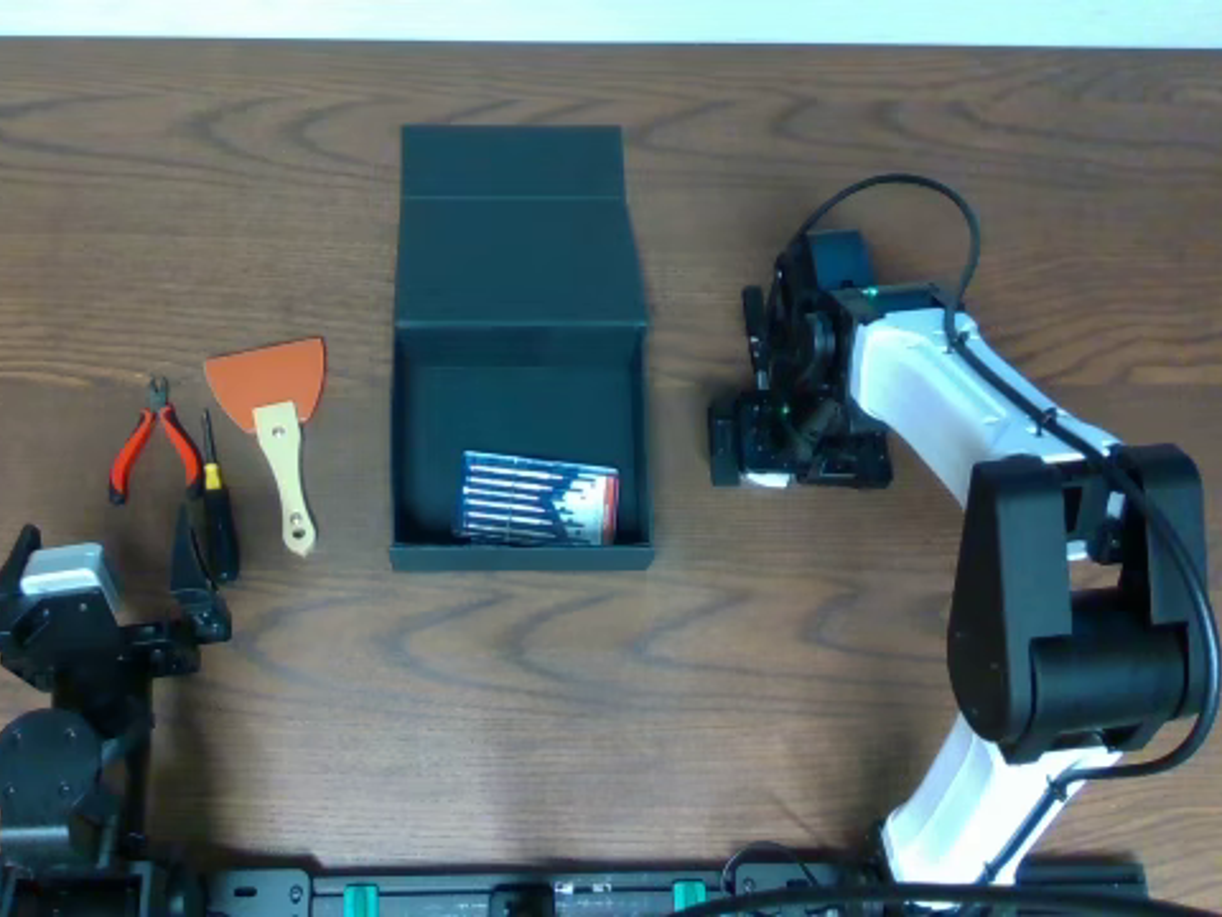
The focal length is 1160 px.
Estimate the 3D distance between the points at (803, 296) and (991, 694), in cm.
34.5
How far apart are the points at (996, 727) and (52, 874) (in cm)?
49.2
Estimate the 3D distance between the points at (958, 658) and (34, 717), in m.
0.454
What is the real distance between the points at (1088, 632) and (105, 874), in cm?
51.4
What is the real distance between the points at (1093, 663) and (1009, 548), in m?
0.062
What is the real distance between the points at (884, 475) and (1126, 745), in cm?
36.3
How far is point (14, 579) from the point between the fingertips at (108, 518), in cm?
7.0
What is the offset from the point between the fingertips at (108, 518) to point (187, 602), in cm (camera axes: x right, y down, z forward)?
6.3, 4.8, -4.7
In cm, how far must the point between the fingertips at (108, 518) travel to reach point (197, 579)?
9.7
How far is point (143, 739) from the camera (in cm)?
67.8
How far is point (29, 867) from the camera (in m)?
0.614
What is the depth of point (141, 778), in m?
0.666
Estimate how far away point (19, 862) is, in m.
0.604
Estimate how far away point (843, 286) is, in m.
0.759
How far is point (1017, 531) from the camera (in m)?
0.489
